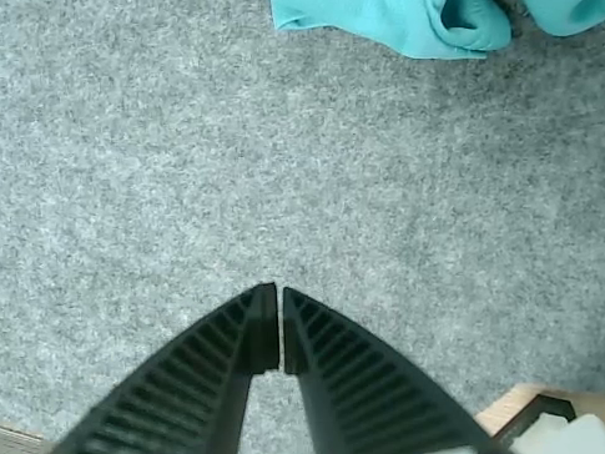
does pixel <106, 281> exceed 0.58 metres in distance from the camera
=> no
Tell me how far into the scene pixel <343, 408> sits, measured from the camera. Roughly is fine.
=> 9 centimetres
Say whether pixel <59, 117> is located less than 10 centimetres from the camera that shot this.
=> no
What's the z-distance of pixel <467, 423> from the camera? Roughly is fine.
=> 9 centimetres
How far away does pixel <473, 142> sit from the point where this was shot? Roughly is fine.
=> 22 centimetres
